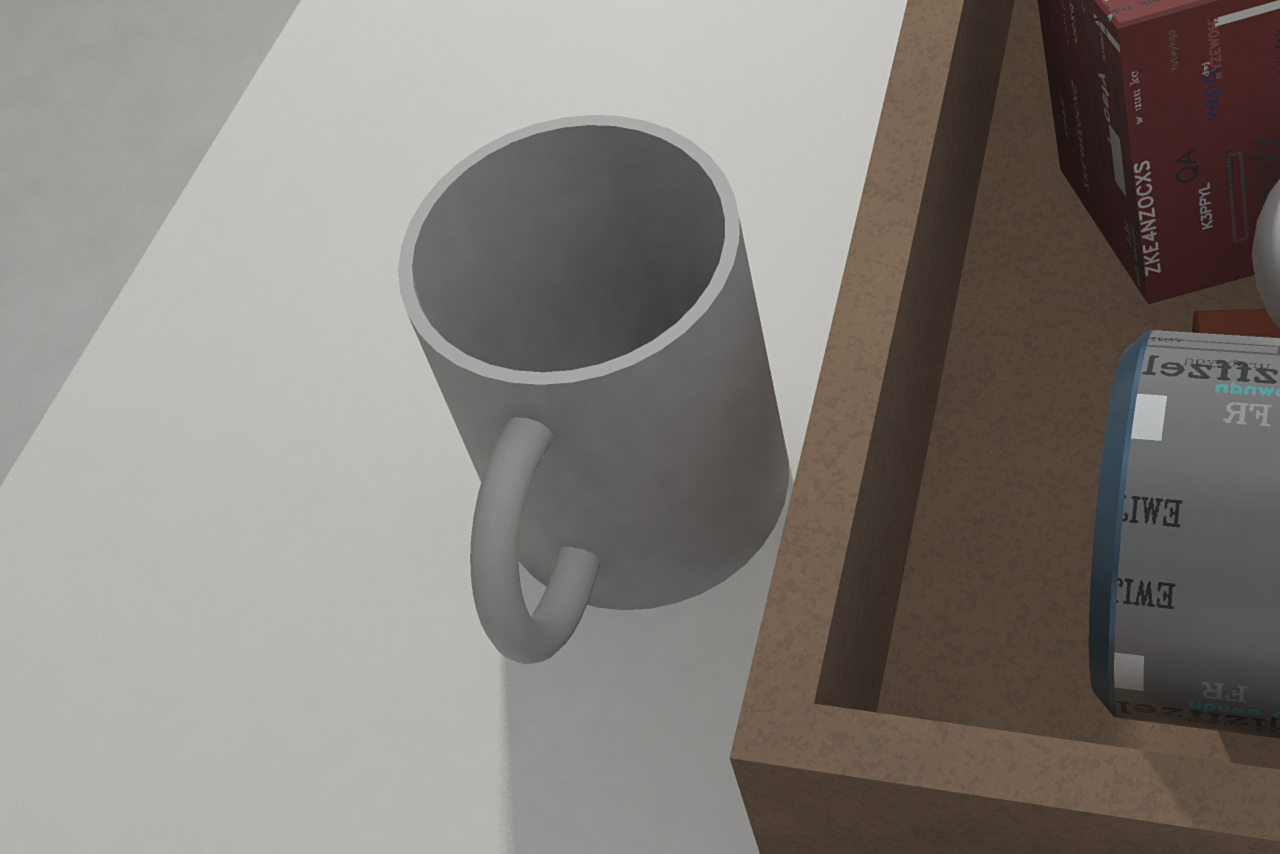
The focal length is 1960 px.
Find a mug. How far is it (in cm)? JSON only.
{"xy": [620, 433], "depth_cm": 40.4}
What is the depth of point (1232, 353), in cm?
35.4
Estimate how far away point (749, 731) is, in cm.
35.6
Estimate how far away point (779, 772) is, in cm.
35.3
